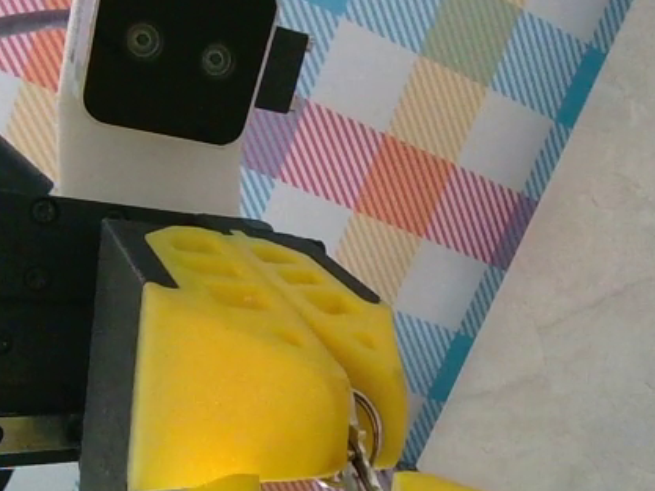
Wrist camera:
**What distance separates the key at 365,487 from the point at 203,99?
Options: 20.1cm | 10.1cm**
10.1cm

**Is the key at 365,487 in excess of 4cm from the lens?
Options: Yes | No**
Yes

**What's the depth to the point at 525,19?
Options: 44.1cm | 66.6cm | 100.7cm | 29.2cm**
66.6cm

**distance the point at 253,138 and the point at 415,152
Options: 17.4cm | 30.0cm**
17.4cm

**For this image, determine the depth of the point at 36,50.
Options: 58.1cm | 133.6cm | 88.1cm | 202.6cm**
58.1cm

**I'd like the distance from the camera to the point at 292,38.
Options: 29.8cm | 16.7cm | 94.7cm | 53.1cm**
16.7cm

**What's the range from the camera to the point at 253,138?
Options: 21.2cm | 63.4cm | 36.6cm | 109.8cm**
63.4cm

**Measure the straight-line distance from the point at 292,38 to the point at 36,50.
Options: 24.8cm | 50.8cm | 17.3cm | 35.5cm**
50.8cm

